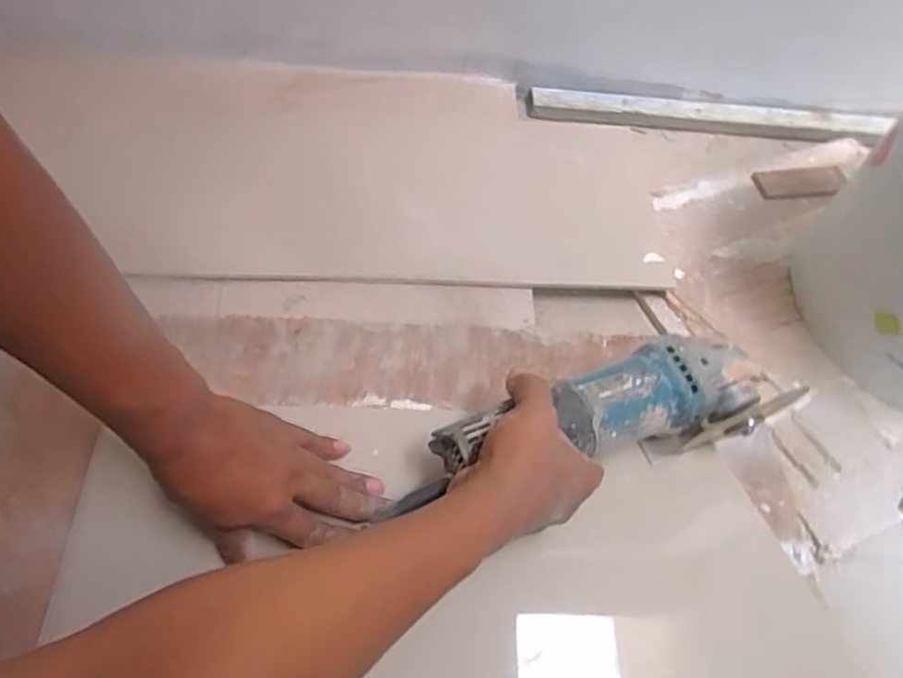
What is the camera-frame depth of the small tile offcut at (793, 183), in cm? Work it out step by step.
Opposite edges: (754, 185), (846, 180)
True span across the line of sight ≈ 10.7 cm
Apparent span = sqrt((846 - 754)^2 + (185 - 180)^2) = 92 px
Focal length ≈ 650 px
Distance = focal length * true span / apparent span = 650 * 10.7 / 92 = 75.6 cm
